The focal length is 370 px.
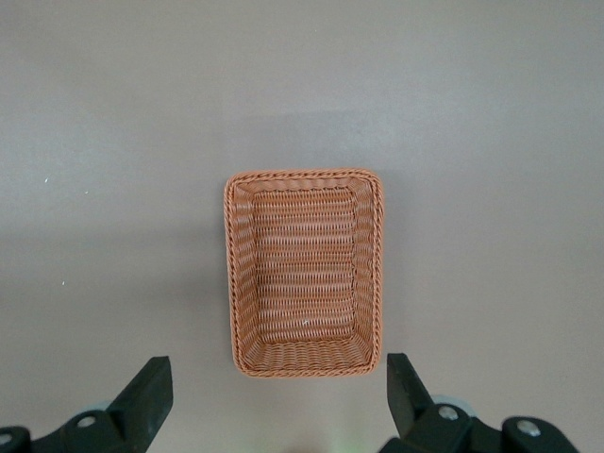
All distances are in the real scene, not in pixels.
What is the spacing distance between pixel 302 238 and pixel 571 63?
1.670ft

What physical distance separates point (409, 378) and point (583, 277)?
0.669 metres

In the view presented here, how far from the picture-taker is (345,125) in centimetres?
59.2

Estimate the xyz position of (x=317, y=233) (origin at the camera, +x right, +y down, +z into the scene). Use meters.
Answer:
(0.022, 0.009, 0.618)

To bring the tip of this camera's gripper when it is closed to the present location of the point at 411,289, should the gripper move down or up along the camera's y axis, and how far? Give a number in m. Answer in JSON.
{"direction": "down", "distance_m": 0.046}

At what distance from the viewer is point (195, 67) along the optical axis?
582 millimetres

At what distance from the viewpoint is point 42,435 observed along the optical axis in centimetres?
68.3

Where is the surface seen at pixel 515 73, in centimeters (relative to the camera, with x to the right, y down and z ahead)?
(33.6, -24.6, 57.5)

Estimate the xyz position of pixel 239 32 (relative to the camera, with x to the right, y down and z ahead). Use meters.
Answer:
(-0.103, -0.309, 0.573)

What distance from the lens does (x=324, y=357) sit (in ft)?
2.019

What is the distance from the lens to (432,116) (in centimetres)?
58.7

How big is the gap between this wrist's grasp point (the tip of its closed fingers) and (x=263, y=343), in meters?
0.511

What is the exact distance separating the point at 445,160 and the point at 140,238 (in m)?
0.531

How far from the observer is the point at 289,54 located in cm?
57.7

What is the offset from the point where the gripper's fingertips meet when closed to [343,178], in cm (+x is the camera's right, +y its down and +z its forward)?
(7.1, -13.6, 40.3)

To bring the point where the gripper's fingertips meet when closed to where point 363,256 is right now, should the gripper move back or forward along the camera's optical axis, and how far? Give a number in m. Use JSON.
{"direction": "forward", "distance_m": 0.427}

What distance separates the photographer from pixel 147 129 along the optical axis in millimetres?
599

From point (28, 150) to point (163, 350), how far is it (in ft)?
1.351

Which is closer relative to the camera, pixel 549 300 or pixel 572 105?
pixel 572 105

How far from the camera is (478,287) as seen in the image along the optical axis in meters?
0.629

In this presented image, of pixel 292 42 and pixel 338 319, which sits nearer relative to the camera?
pixel 292 42

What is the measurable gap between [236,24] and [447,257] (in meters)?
0.514

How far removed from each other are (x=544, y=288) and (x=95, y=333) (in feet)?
2.613

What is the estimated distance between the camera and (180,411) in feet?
2.210
